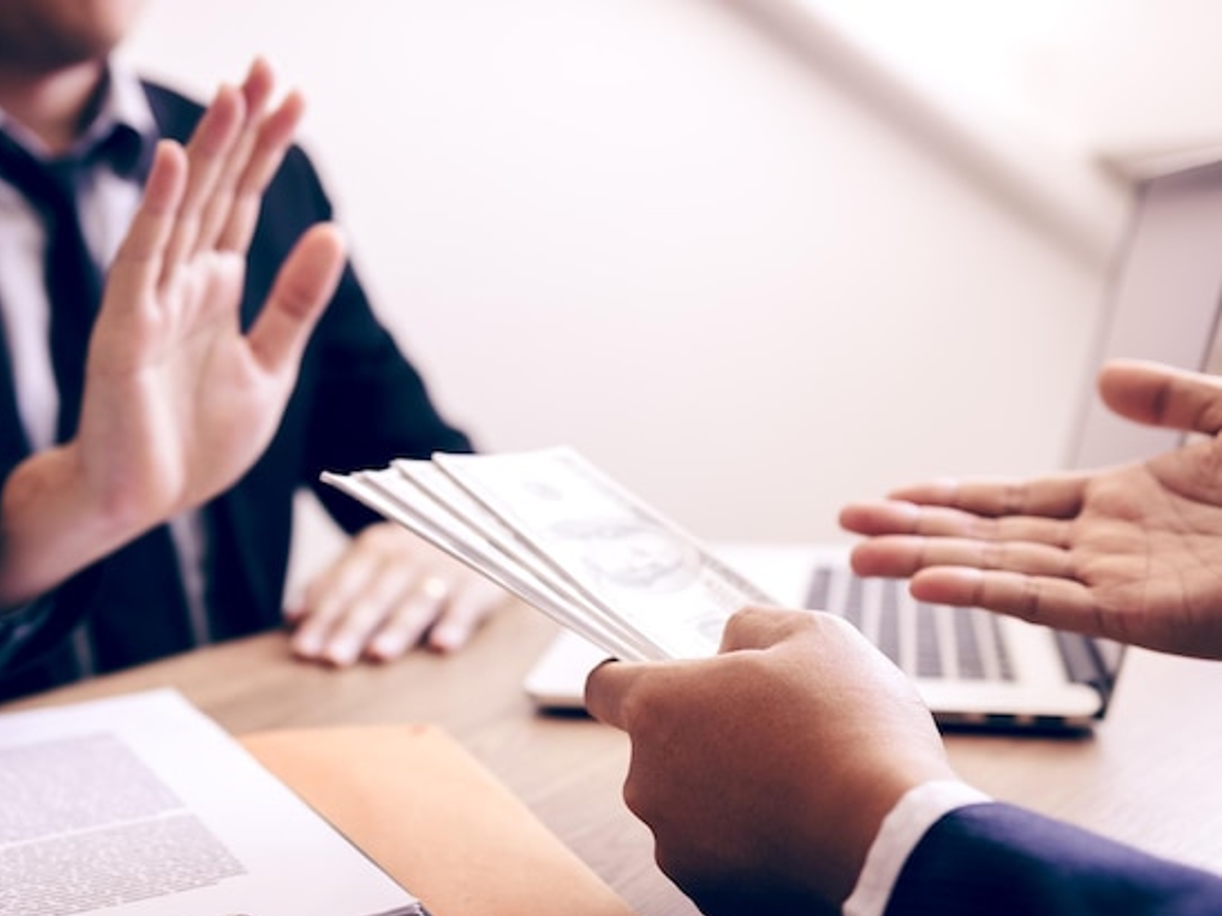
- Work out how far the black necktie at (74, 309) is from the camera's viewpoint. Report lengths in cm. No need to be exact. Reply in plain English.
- I'd estimate 112 centimetres.
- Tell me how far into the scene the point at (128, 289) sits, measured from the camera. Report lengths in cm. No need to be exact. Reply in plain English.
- 92 centimetres from the camera.
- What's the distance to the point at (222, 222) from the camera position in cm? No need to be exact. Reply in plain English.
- Maybe 98 centimetres.
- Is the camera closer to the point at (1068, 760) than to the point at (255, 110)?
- Yes.
